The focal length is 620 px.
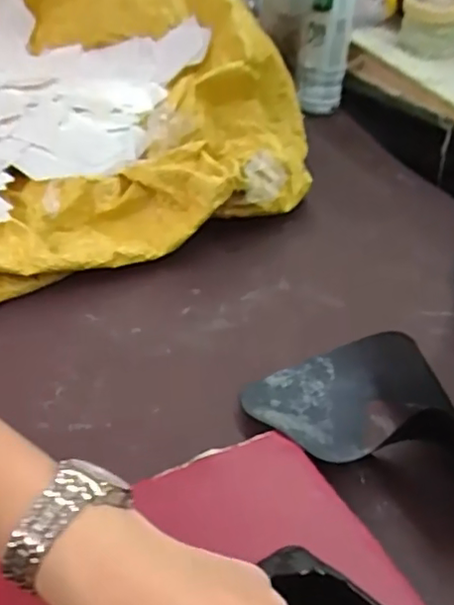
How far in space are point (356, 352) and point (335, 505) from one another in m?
0.155

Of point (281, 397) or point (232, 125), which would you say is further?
point (232, 125)

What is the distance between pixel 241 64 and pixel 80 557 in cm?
62.1

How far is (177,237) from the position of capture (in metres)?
0.608

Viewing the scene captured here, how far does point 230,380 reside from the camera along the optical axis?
0.498 m

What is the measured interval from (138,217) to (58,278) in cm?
10.2

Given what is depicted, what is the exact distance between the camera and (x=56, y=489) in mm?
241

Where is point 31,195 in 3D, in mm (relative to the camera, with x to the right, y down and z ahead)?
(-187, -98, 613)

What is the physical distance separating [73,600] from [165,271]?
16.30 inches

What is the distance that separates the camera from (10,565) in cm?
22.5

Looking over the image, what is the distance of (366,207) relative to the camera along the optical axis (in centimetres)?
76.0

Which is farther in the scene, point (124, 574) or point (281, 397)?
point (281, 397)

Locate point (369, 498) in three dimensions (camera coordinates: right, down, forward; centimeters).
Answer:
(10.2, 14.1, 43.3)

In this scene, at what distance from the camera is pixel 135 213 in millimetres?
626

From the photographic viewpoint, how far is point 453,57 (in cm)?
90.5

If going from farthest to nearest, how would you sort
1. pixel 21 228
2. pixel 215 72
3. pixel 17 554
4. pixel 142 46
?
pixel 142 46
pixel 215 72
pixel 21 228
pixel 17 554

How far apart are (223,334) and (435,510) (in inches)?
8.89

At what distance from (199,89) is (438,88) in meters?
0.301

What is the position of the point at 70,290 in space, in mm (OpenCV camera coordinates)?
(-144, -9, 578)

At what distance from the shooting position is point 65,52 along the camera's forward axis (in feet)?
2.751

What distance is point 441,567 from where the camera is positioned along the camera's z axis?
39.9 cm

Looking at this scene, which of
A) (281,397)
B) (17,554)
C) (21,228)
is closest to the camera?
(17,554)

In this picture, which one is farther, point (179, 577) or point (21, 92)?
point (21, 92)
